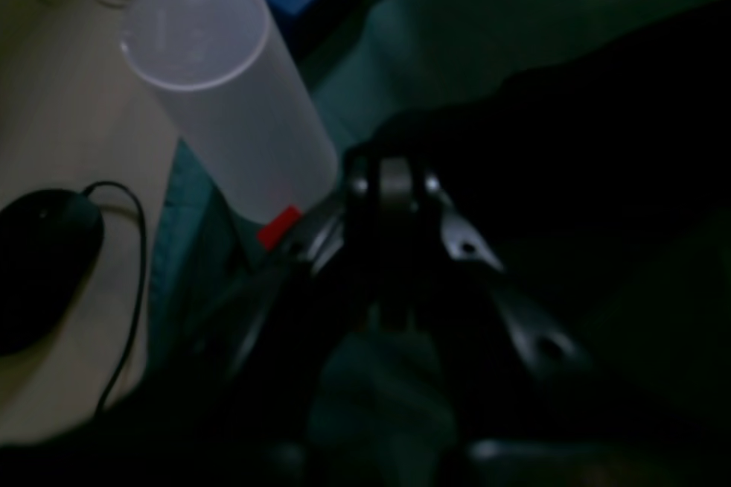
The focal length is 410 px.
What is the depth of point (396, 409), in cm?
23.8
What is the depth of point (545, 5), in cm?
32.8
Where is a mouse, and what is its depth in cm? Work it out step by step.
Location: (23, 263)
Edge pixels: (32, 344), (92, 184)
Span in pixels = sqrt((92 - 32)^2 + (344 - 184)^2) = 171 px
Real span ≈ 10.7 cm
Distance = focal length * real span / span in pixels = 410 * 10.7 / 171 = 25.7 cm
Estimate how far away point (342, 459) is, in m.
0.229
